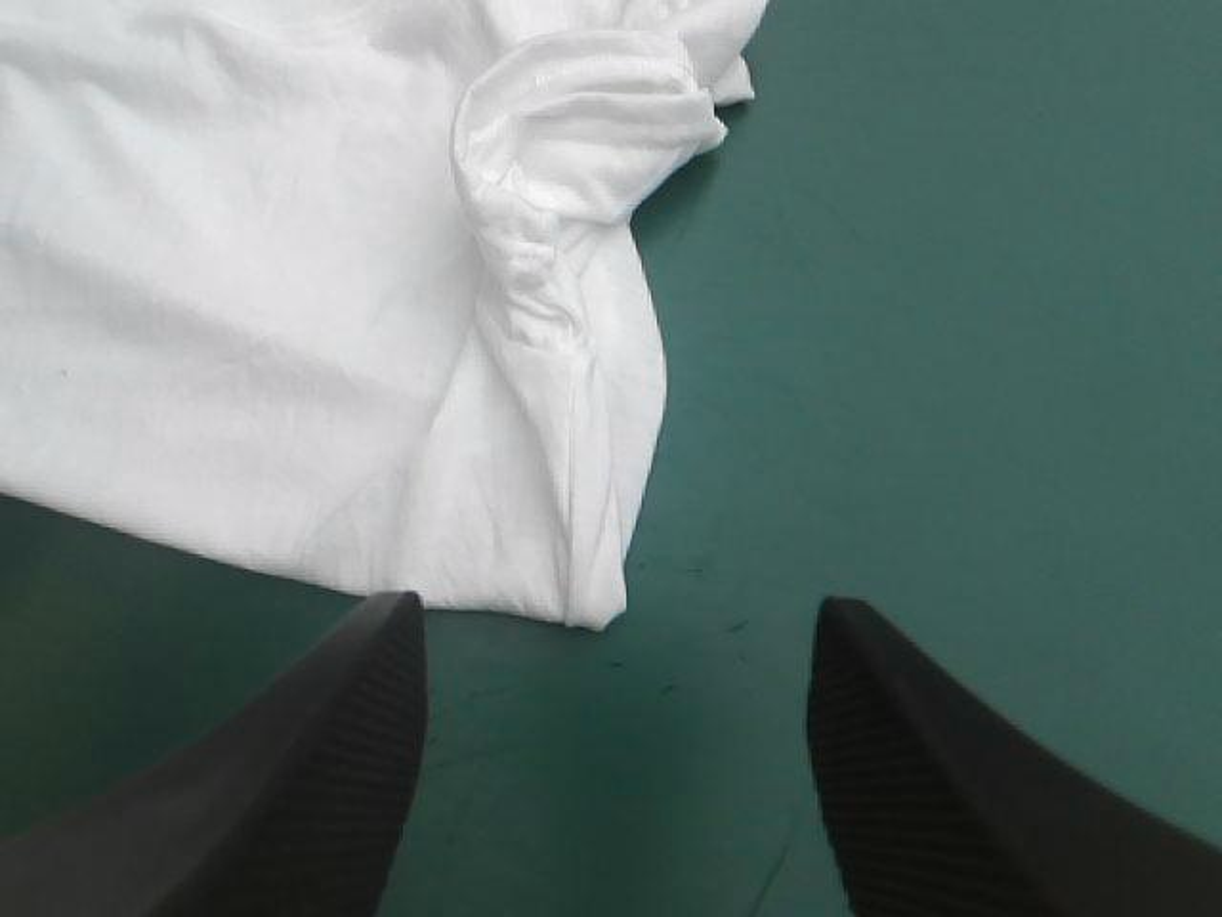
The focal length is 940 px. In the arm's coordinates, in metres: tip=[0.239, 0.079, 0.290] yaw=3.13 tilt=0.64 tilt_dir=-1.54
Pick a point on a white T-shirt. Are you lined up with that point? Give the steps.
White T-shirt: at (329, 333)
Where the gripper would land if lowered vertically: (622, 673)
Gap right in the image ≈ -0.109 m
Gap up in the image ≈ 0.118 m
Image right, in the arm's axes = (cos(yaw), sin(yaw)) = (cos(3.13), sin(3.13)) = (-1.000, 0.012)
Image up, in the arm's axes = (-sin(yaw), cos(yaw)) = (-0.012, -1.000)
Move = gap right · image right + gap up · image up = -0.109 · (-1.000, 0.012) + 0.118 · (-0.012, -1.000) = (0.108, -0.119) m
Goal = tip + move = (0.239, 0.079) + (0.108, -0.119) = (0.347, -0.040) m
Distance to move = √(0.108² + (-0.119)²) = 0.161 m
Lined up (within 0.02 m)? 0.161 ≥ 0.02, so no
